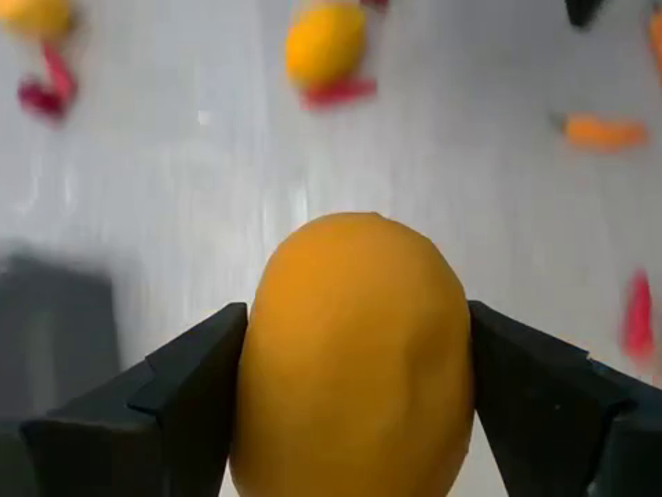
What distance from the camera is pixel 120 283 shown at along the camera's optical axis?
359 millimetres

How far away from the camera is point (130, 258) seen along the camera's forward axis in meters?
0.36

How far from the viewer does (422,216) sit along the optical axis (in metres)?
0.33

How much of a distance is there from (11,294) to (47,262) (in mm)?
41

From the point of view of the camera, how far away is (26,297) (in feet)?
1.20

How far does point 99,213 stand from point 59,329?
10.1cm

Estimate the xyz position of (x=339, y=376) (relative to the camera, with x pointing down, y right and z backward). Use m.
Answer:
(0.022, 0.001, -0.077)

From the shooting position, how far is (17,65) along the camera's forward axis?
1.297 feet

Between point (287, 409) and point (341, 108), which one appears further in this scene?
point (341, 108)

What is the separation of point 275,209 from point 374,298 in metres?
0.27

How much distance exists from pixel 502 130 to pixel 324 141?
0.13 meters

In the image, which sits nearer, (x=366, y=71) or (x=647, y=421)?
(x=647, y=421)

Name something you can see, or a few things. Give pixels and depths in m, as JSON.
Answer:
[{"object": "yellow-orange oval fruit", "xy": [350, 361], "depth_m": 0.078}]

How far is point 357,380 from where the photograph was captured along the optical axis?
0.08 metres

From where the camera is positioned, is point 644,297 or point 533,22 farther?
point 533,22

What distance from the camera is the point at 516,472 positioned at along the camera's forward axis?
82 mm

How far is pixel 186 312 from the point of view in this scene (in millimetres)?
348

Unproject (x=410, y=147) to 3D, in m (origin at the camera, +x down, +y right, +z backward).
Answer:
(-0.076, 0.059, -0.338)
